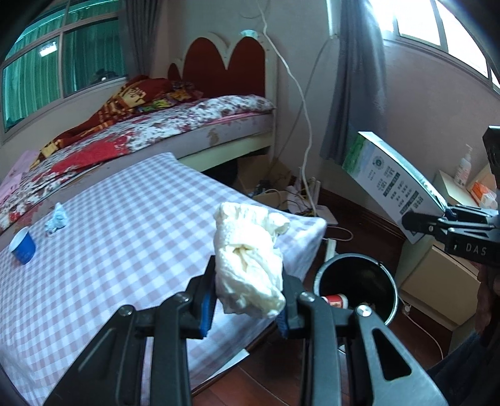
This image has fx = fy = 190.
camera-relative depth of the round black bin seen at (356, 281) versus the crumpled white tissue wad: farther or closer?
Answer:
farther
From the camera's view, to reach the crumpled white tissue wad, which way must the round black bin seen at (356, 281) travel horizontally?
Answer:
left
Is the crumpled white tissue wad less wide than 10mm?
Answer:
no
